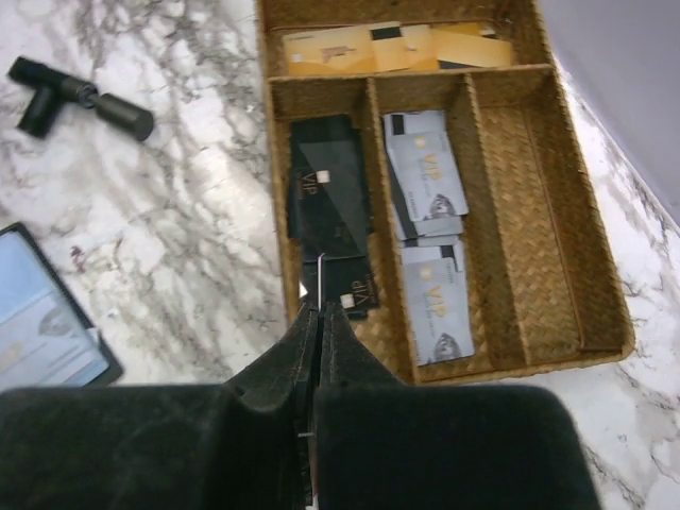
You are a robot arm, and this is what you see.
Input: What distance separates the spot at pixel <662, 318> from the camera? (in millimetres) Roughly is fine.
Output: 380 mm
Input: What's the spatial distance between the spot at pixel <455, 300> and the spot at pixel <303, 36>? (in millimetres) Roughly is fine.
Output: 290 mm
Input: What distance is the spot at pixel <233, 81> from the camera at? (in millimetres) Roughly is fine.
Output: 394 mm
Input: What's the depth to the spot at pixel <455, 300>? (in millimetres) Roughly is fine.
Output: 360 mm
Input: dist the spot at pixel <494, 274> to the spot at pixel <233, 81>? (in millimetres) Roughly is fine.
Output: 297 mm
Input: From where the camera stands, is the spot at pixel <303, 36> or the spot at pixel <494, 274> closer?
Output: the spot at pixel <494, 274>
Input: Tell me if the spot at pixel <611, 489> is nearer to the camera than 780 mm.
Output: yes
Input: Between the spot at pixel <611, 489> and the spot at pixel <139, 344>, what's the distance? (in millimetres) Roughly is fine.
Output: 407 mm
